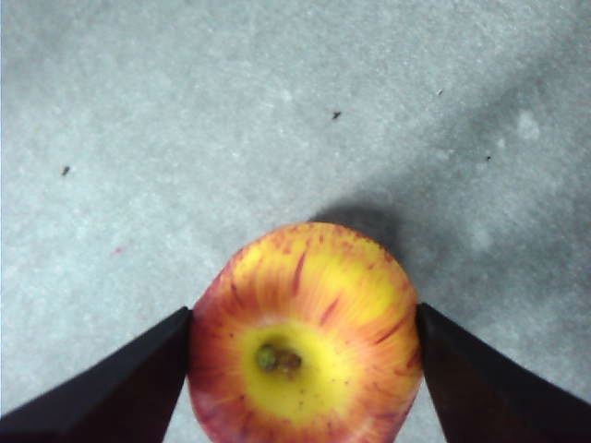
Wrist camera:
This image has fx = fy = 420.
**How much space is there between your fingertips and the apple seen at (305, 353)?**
2.2 centimeters

